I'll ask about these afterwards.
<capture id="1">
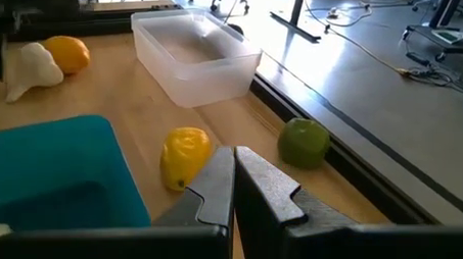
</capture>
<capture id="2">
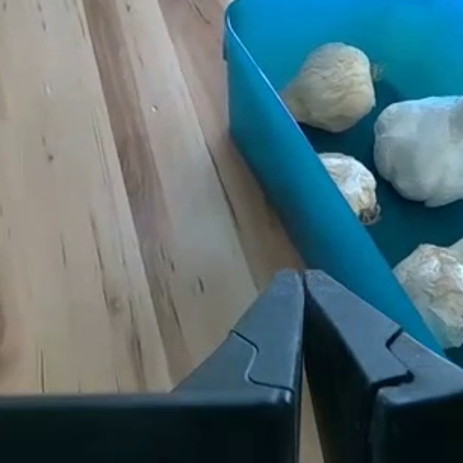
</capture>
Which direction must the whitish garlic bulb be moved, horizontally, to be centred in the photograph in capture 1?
Right.
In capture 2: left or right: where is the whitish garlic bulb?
Right.
